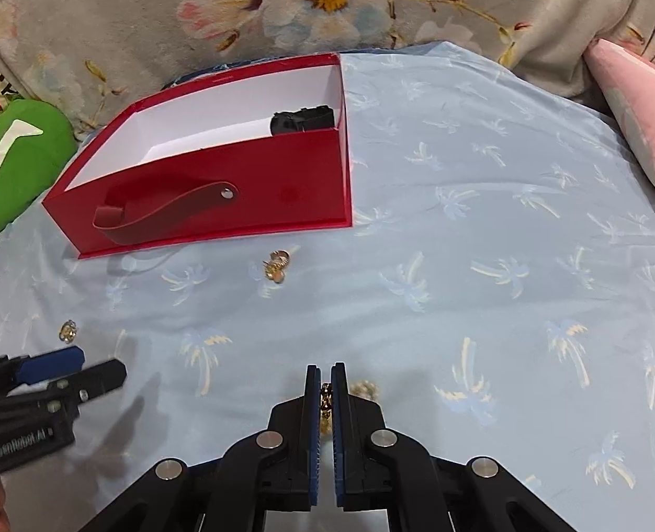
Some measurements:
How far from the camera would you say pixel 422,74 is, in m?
about 0.437 m

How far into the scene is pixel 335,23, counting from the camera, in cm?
about 44.8 cm

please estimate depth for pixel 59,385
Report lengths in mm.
about 109 mm

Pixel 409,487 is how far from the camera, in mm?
about 57 mm

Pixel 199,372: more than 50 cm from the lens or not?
nope

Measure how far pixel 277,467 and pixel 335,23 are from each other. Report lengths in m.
about 0.608 m

